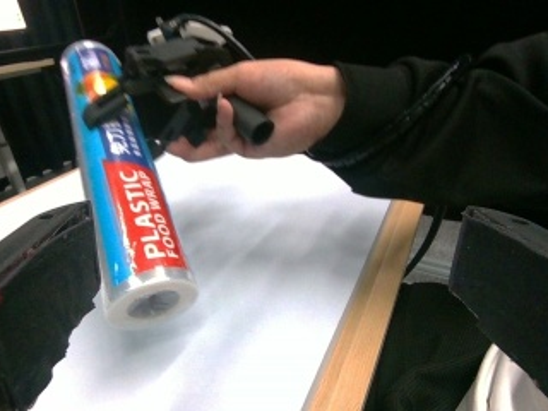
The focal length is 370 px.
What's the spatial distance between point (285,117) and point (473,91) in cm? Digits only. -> 13.8
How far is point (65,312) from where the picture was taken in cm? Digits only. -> 7.5
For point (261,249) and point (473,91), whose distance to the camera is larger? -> point (261,249)
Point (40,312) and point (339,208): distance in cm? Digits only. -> 41.1
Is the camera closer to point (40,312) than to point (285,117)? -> Yes
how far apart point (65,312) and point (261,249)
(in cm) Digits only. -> 31.4
